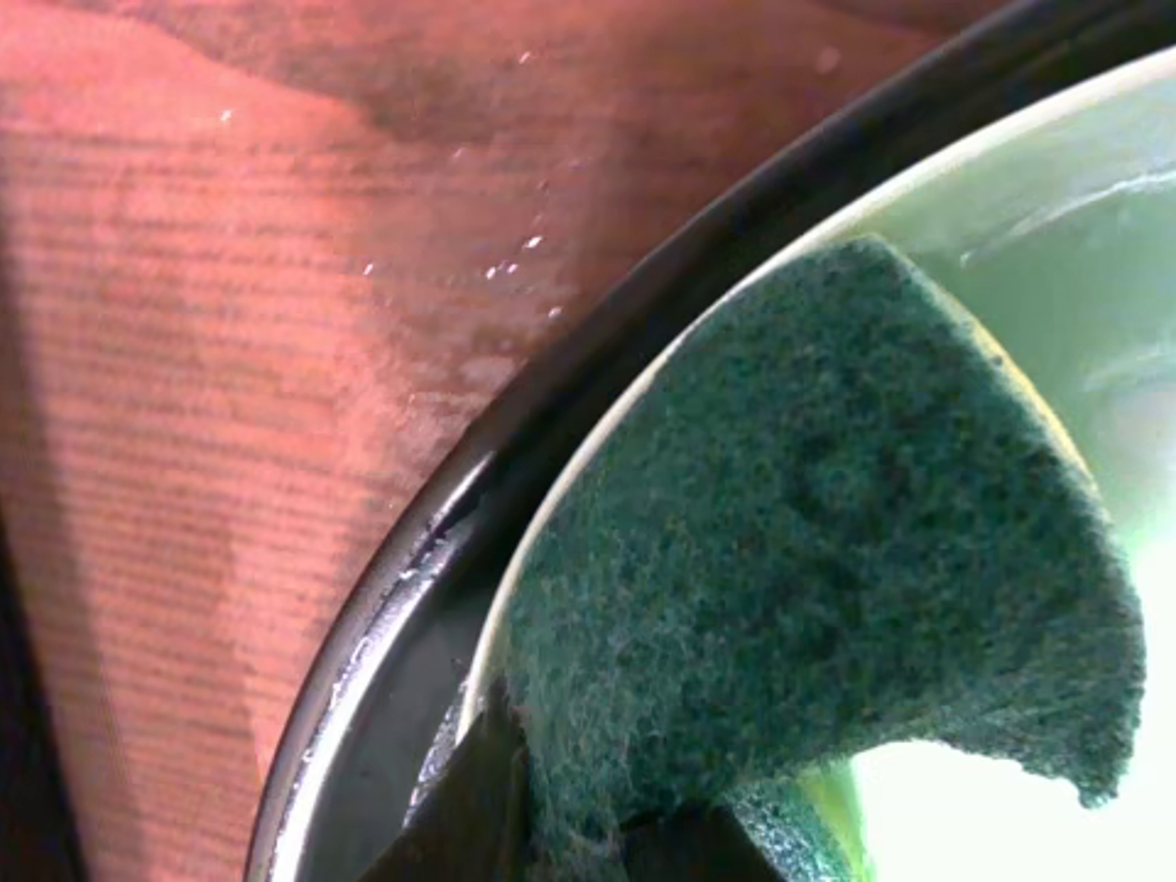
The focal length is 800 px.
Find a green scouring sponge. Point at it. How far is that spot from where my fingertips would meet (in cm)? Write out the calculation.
Where the fingertips would meet: pixel (565, 724), depth ~ 9.5 cm
Green scouring sponge: pixel (826, 579), depth ~ 7.0 cm
Ahead = object depth - fingertip depth = 7.0 - 9.5 = -2.5 cm
Right of the fingertips ~ 2.3 cm
Down from the fingertips ~ -2.2 cm
Total distance = sqrt(ahead**2 + right**2 + down**2) = sqrt((-2.5)**2 + 2.3**2 + (-2.2)**2) = 4.0 cm
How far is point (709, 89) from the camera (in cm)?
9.1
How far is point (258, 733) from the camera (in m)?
0.136
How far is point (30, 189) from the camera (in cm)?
11.6
